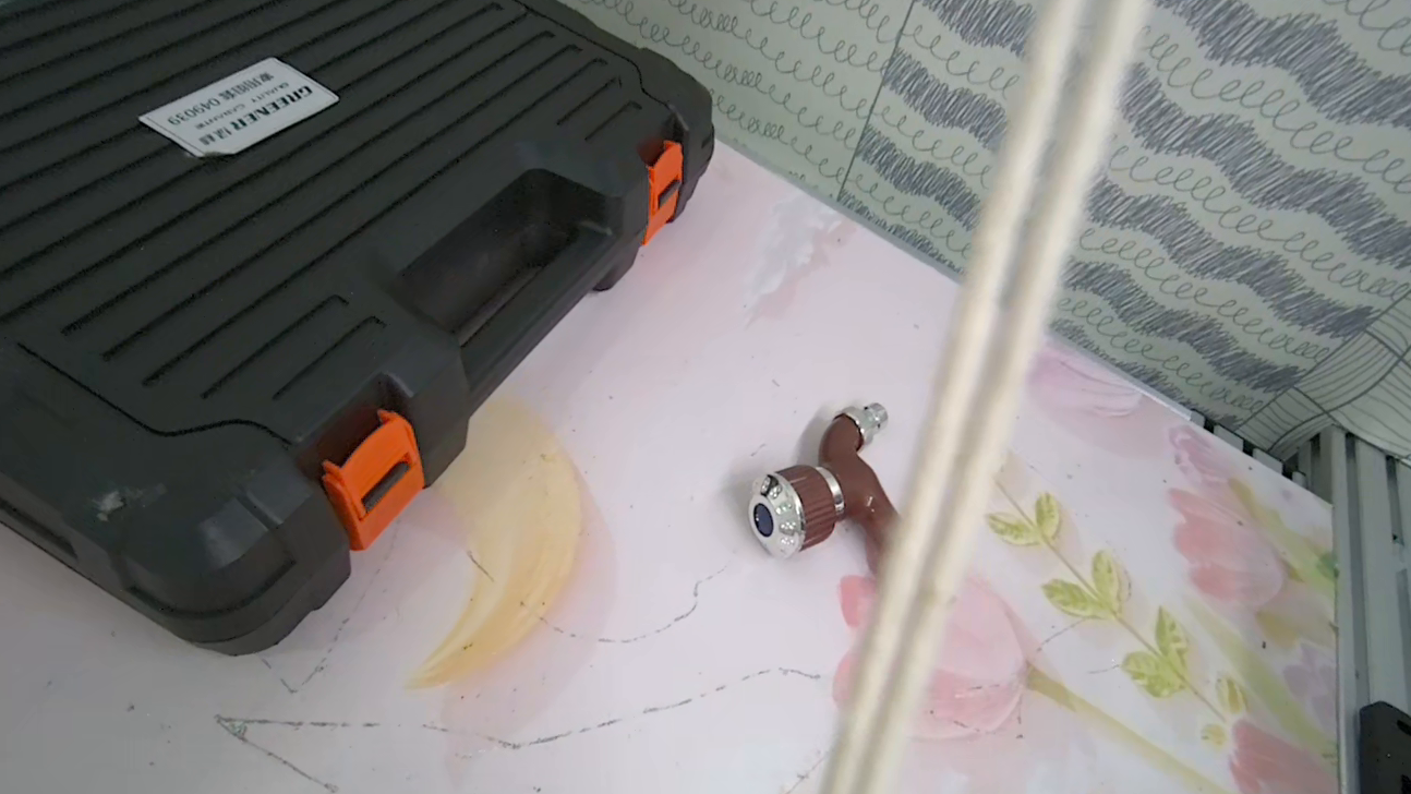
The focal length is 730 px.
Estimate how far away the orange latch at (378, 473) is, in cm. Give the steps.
Actual size: about 3.7 cm
Opposite edges: (338, 512), (414, 439)
Size in the image = sqrt((414 - 338)^2 + (512 - 439)^2) = 105 px
Distance = focal length * actual size / size in the image = 730 * 3.7 / 105 = 25.7 cm
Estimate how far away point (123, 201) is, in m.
0.28
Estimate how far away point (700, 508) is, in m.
0.37
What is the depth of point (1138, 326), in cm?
55.6
